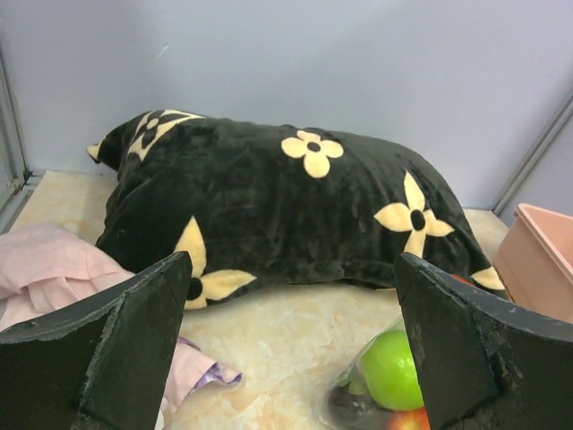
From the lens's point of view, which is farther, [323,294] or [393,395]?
[323,294]

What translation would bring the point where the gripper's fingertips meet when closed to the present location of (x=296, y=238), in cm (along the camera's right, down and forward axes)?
(0.7, 1.3, 33.3)

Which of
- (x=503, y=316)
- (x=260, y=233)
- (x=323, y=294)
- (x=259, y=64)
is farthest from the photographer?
(x=259, y=64)

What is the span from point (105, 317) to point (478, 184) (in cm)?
106.3

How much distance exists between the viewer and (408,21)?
2.195 ft

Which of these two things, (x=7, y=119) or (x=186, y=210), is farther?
(x=7, y=119)

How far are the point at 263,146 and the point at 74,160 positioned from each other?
44.6 cm

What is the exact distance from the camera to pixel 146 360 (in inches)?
4.16

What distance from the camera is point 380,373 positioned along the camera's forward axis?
0.354 metres

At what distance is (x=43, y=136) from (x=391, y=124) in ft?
2.359

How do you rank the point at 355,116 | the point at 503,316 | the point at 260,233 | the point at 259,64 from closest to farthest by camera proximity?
the point at 503,316
the point at 260,233
the point at 259,64
the point at 355,116

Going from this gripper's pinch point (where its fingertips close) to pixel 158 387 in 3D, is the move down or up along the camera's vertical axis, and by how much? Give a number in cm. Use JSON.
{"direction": "down", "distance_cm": 3.8}

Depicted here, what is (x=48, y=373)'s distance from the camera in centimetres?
6.4

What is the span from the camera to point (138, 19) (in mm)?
580

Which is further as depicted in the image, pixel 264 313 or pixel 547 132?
pixel 547 132

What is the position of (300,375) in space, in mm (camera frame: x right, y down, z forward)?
(12, 208, 452)

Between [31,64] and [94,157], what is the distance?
7.08 inches

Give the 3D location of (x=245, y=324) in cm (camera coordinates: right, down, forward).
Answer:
(-6.4, 15.4, 49.4)

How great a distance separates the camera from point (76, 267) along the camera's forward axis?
349 millimetres

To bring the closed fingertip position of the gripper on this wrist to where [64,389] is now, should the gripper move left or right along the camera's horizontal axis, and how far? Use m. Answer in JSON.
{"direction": "left", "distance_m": 0.046}

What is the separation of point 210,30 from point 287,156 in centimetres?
30.1

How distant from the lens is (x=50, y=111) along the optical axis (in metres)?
0.635

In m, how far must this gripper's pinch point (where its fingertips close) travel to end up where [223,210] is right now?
0.302

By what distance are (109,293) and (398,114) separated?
790 mm

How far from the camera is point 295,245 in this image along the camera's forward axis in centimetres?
48.5

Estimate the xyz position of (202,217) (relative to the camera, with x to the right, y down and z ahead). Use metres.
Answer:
(-0.108, 0.002, 0.427)

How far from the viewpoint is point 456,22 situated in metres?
0.688
